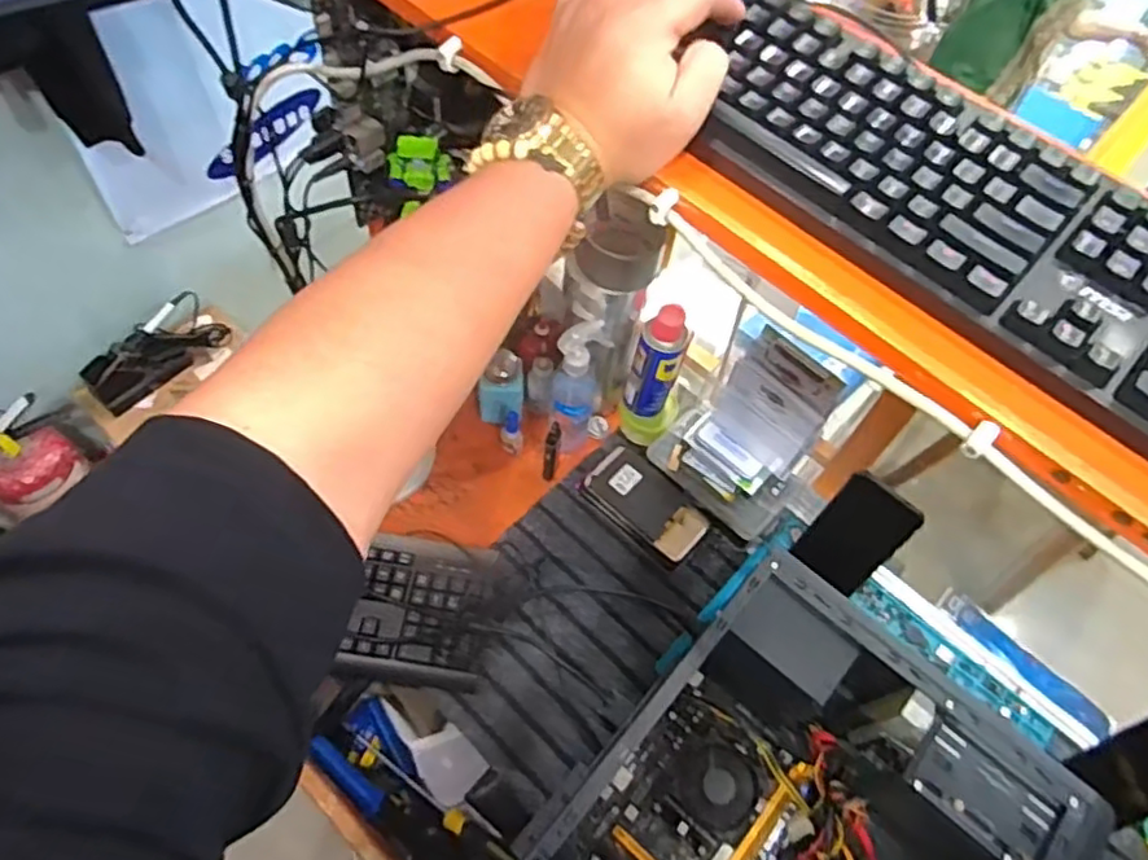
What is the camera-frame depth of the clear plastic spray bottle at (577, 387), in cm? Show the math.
Opposite edges: (574, 324), (578, 446)
Physical size across the line of sight ≈ 13.2 cm
Apparent size = √((578 − 574)² + (446 − 324)²) = 122 px
Focal length ≈ 760 px
Depth = focal length × physical size ÷ apparent size = 760 × 13.2 ÷ 122 = 82.2 cm
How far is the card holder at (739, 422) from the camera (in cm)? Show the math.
Opposite edges: (817, 361), (695, 502)
Physical size across the line of sight ≈ 19.2 cm
Apparent size = √((817 − 695)² + (502 − 361)²) = 186 px
Depth = focal length × physical size ÷ apparent size = 760 × 19.2 ÷ 186 = 78.5 cm
